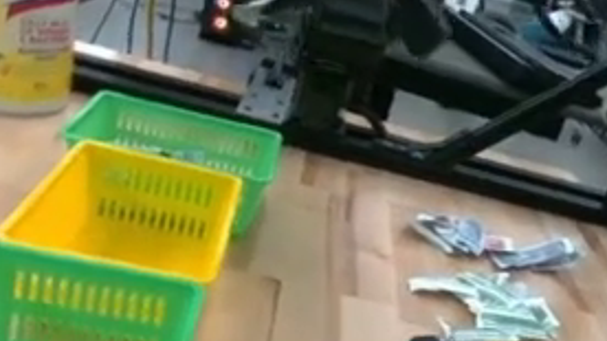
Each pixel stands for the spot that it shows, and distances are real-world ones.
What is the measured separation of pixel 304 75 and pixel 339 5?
0.263 ft

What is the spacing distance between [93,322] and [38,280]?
0.035 meters

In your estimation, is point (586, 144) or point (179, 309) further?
point (586, 144)

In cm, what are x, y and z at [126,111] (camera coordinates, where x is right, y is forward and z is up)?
(-14.4, 62.2, 4.7)

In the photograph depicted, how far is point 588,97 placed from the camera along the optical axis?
29.97 inches

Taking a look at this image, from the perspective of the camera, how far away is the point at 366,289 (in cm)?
53.8

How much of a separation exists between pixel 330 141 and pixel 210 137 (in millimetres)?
178

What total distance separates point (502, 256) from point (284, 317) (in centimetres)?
25.2

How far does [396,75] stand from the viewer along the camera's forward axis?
1.051 meters

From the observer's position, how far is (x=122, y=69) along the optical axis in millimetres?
812

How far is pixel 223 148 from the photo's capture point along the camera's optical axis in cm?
62.6

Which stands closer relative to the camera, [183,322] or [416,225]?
[183,322]

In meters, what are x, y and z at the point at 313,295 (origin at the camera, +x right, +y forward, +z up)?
(0.008, 0.513, -0.091)

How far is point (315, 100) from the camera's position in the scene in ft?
2.518

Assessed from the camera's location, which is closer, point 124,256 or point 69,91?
point 124,256

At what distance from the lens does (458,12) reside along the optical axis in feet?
4.268

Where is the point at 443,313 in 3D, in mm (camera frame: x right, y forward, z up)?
(107, 529, -109)

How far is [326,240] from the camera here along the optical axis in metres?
0.593

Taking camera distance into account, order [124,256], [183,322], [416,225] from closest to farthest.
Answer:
[183,322], [124,256], [416,225]

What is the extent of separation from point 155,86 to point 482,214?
1.232ft

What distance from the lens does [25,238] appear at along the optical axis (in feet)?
1.367

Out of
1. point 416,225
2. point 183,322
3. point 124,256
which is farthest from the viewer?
point 416,225

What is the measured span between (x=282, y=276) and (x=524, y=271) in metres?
0.238
